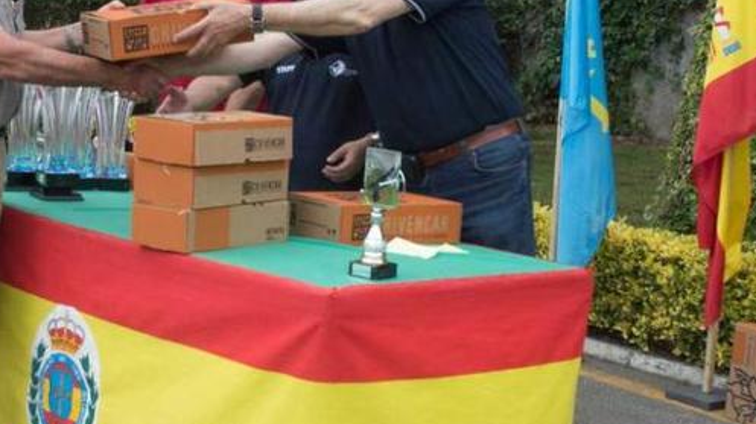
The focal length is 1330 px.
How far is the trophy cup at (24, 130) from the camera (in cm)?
467.4
